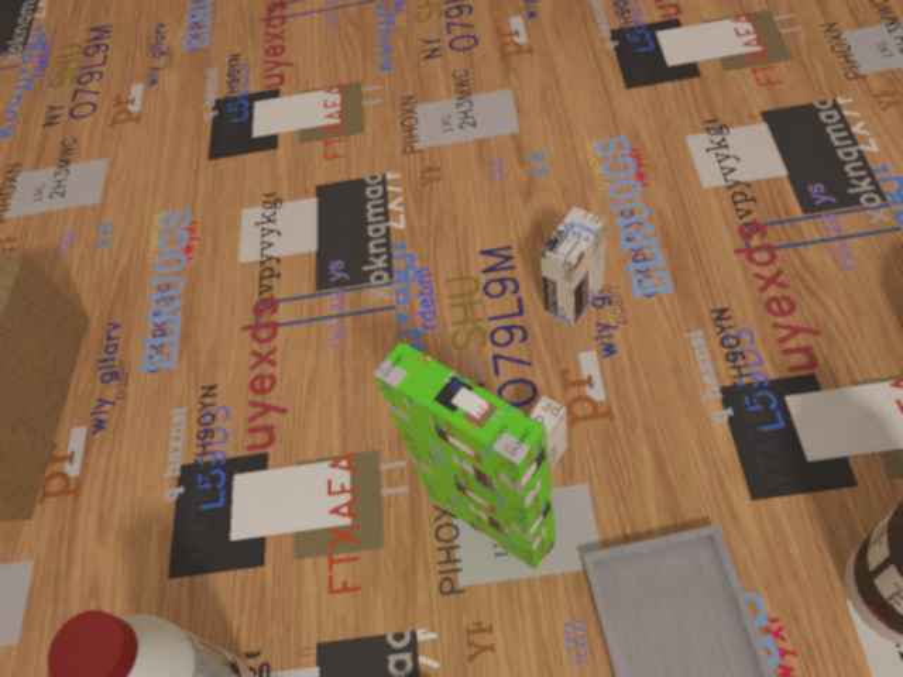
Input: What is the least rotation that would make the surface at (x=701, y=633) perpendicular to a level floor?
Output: 90 deg
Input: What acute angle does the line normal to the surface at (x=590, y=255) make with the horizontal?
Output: 1 deg
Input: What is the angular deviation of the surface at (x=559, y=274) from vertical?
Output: 0 deg
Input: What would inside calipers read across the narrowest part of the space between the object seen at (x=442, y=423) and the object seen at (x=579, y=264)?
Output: 12.0 centimeters
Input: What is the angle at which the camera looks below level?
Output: 58 deg
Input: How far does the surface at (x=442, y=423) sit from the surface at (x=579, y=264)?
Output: 16.9 centimeters
